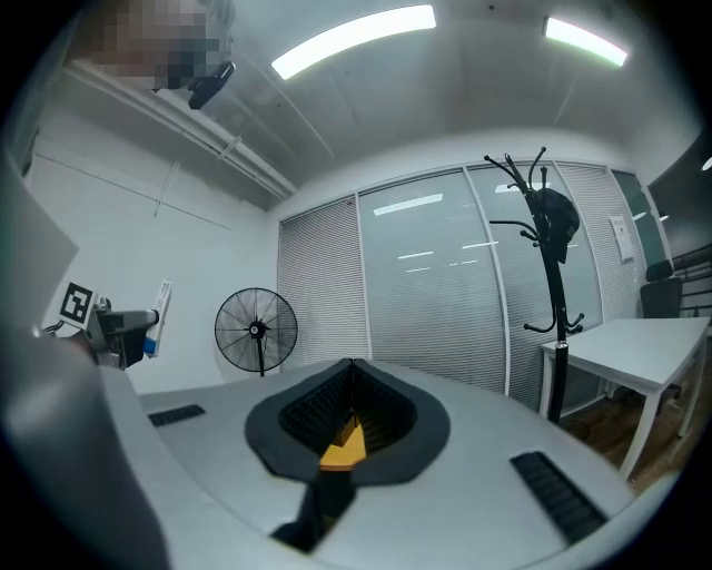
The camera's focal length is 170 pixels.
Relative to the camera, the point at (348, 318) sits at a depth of 4.9 feet.
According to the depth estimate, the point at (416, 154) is 4.8 feet from the camera.
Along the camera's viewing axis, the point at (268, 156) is 6.1 feet out.
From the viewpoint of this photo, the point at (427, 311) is 4.1 feet away.
